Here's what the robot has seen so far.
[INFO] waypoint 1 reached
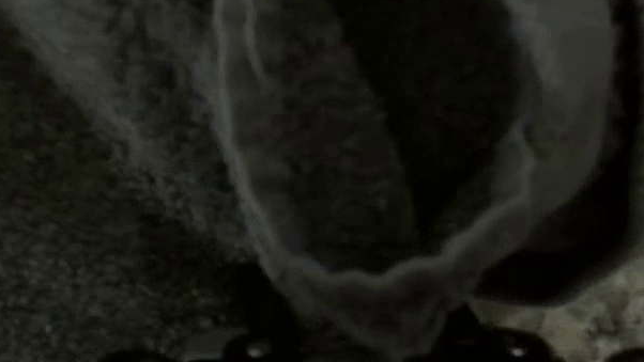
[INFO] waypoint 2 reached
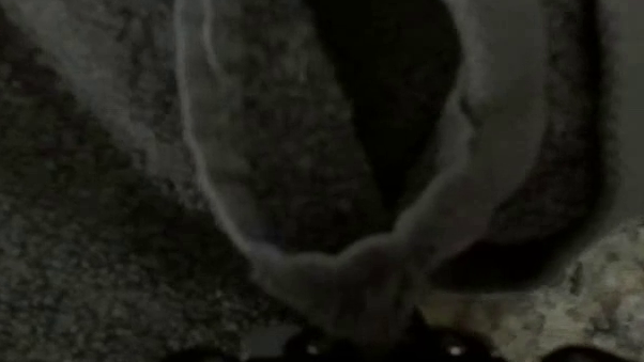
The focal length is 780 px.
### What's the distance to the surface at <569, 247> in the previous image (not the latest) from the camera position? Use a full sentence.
The estimated depth of the surface at <569, 247> in the previous image (not the latest) from the camera is 154 millimeters.

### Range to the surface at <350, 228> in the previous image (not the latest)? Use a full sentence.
In camera coordinates, the surface at <350, 228> in the previous image (not the latest) has a depth of 144 millimeters.

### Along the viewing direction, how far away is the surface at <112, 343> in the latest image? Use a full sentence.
The picture puts the surface at <112, 343> in the latest image at a depth of 158 millimeters.

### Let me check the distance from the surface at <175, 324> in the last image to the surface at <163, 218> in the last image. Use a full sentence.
A string stretched from the surface at <175, 324> in the last image to the surface at <163, 218> in the last image would measure 23 millimeters.

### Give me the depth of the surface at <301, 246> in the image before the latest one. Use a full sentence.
Seen from the camera, the surface at <301, 246> in the image before the latest one lies at a depth of 140 millimeters.

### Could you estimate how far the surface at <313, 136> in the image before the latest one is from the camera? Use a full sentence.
The range from the camera to the surface at <313, 136> in the image before the latest one is 141 millimeters.

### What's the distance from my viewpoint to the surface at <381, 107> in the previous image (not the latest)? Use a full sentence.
The camera is separated from the surface at <381, 107> in the previous image (not the latest) by 147 millimeters.

